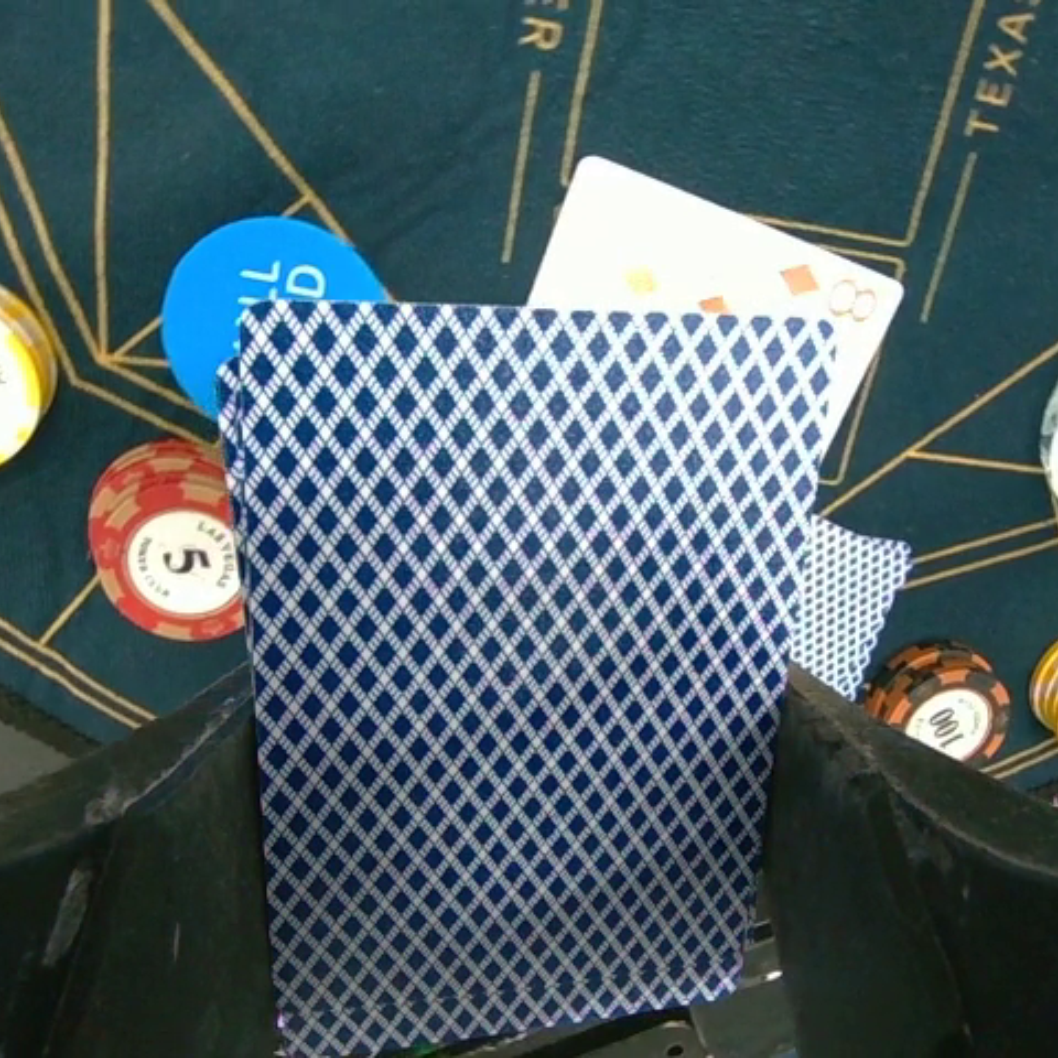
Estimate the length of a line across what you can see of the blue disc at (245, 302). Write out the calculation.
True size ≈ 4.6 cm
Edges: (168, 357), (337, 237)
Size in the image = √((337 − 168)² + (357 − 237)²) = 207 px
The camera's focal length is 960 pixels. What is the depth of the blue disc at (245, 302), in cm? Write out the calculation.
Distance from the camera = focal length × true size ÷ size in the image = 960 × 4.6 ÷ 207 = 21.3 cm
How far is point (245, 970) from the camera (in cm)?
10.6
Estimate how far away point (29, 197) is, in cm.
19.7
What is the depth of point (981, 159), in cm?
22.7
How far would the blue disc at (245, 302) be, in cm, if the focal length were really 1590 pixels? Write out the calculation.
Distance from the camera = focal length × true size ÷ size in the image = 1590 × 4.6 ÷ 207 = 35.3 cm
